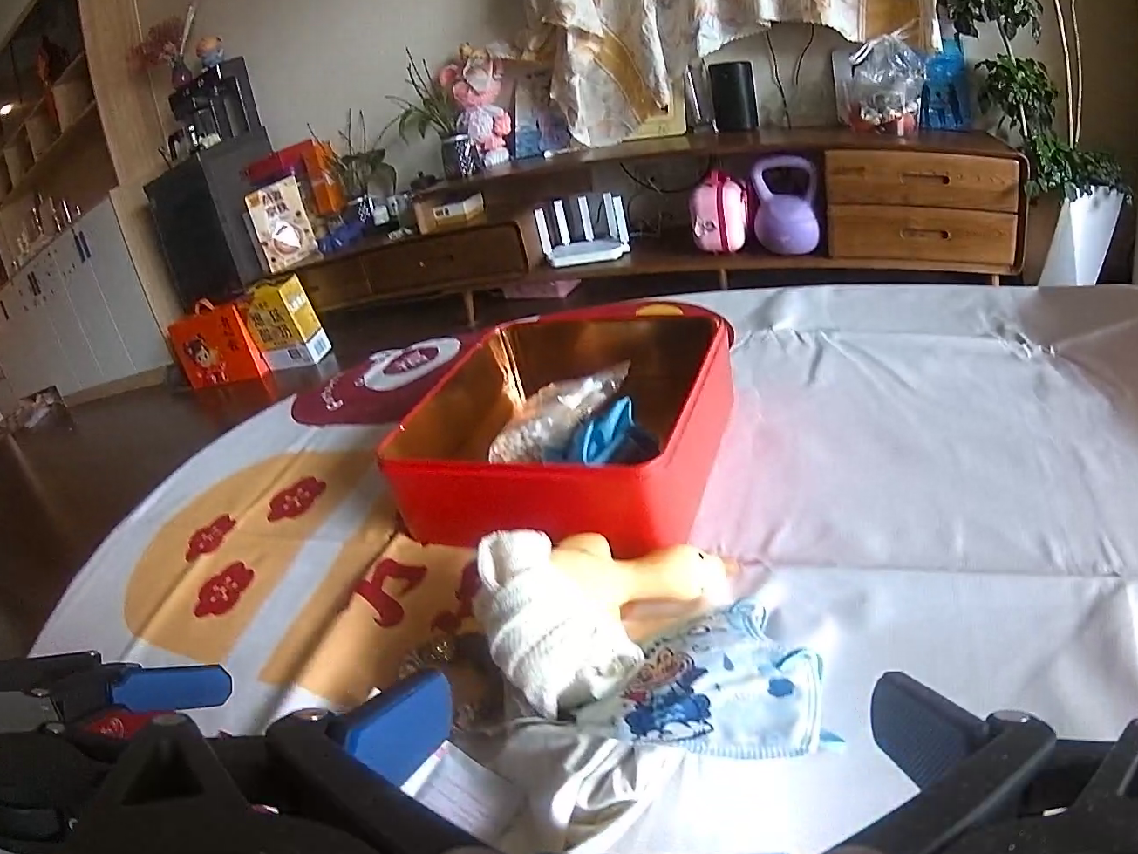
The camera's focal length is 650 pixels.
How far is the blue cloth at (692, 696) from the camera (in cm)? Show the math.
Real span ≈ 9.4 cm
Opposite edges: (578, 723), (822, 666)
Span in the image = √((822 - 578)² + (723 - 666)²) = 251 px
Distance from the camera = focal length × real span / span in the image = 650 × 9.4 / 251 = 24.3 cm
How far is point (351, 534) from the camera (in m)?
0.404
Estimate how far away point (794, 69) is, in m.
1.491
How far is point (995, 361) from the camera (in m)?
0.452
